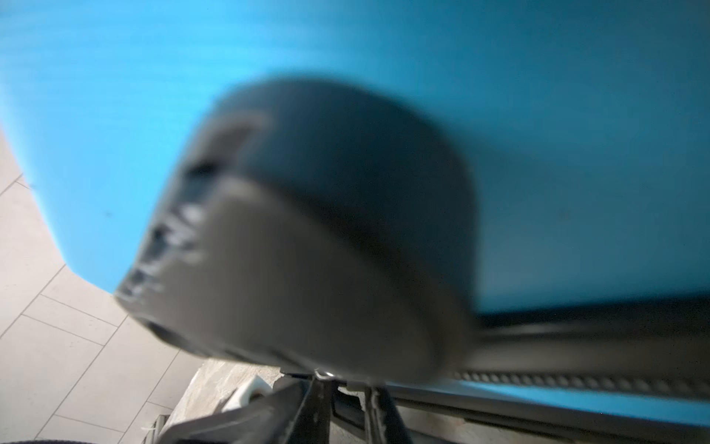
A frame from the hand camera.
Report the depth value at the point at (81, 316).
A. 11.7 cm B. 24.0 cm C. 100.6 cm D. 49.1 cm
D
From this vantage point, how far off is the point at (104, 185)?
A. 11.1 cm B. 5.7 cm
B
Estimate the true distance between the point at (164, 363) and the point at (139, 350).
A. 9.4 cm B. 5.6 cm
B
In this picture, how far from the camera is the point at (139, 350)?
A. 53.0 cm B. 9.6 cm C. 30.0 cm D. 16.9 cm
A
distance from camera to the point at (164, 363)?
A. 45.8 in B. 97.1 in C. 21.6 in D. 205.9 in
C
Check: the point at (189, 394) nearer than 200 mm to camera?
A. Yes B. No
B
